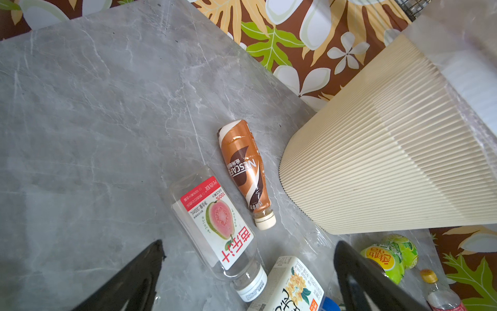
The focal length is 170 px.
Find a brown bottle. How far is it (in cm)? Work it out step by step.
Location: (237, 143)
Endpoints: (234, 181), (263, 169)
Size in the image = sqrt((263 - 234)**2 + (181 - 169)**2) = 31 px
Real size ~ 4.9 cm
Distance from the camera = focal length * real size / size in the image = 170 * 4.9 / 31 = 26.9 cm
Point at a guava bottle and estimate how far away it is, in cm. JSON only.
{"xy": [221, 235], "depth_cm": 20.2}
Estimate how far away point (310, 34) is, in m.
0.468
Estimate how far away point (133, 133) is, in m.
0.246
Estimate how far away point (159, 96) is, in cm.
29.4
